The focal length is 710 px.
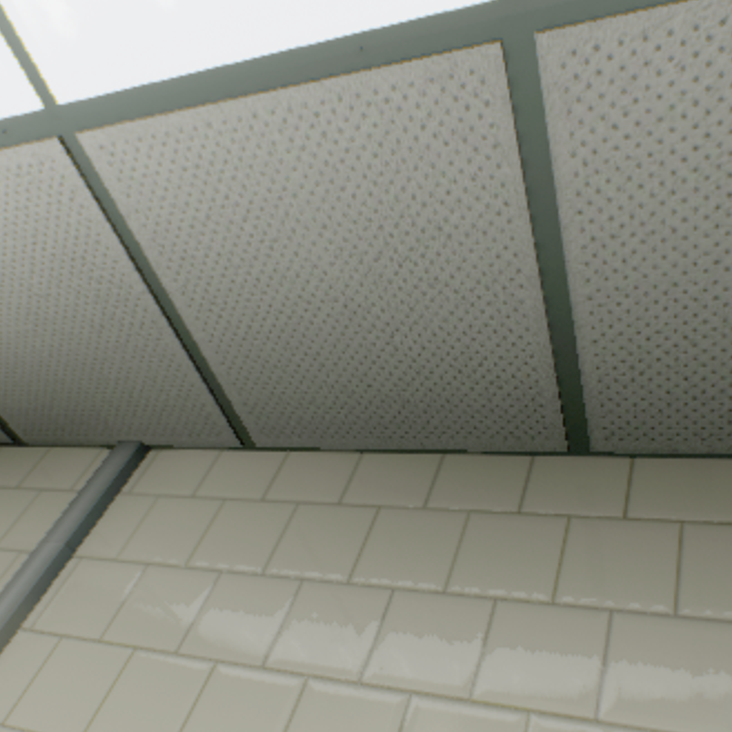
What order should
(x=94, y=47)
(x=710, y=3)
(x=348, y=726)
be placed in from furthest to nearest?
(x=94, y=47), (x=348, y=726), (x=710, y=3)

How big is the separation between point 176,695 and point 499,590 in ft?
2.56

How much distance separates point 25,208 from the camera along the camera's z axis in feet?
6.16

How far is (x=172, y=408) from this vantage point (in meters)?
2.20

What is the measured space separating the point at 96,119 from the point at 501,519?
1.26 meters

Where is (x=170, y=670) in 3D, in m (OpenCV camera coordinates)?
(-0.47, 0.73, 1.63)

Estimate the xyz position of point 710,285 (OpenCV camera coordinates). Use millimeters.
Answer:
(664, -146, 1370)

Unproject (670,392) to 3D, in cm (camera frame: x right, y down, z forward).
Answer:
(68, 7, 155)

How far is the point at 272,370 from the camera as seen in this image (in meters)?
1.94

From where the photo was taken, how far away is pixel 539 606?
146 cm

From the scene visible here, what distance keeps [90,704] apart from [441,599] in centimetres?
88

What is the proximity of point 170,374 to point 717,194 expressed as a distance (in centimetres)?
147

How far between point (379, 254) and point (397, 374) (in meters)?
0.33

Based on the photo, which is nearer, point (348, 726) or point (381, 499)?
point (348, 726)

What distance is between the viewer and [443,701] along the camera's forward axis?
53.0 inches

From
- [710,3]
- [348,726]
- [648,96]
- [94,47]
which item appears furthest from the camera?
[94,47]

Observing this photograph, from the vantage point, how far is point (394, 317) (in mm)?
1686

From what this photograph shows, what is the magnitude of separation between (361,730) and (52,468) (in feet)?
5.30

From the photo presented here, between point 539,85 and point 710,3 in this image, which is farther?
point 539,85

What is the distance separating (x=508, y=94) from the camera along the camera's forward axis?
1.30m

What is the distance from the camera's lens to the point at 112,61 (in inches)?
60.6

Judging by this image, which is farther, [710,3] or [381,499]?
[381,499]

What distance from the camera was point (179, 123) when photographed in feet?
5.16
